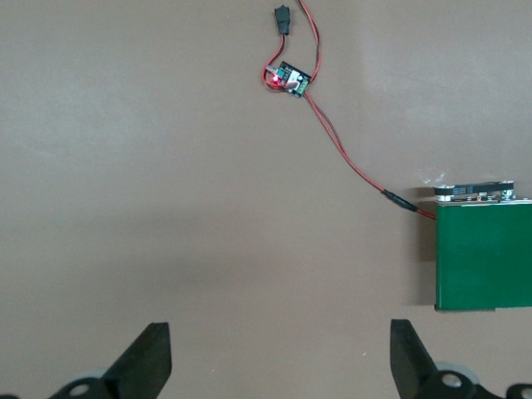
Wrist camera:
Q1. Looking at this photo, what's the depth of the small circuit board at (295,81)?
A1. 543 mm.

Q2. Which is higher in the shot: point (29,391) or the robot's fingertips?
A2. The robot's fingertips.

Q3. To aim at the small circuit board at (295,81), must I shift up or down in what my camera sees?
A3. Up.

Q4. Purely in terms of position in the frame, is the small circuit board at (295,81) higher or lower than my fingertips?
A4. Higher.

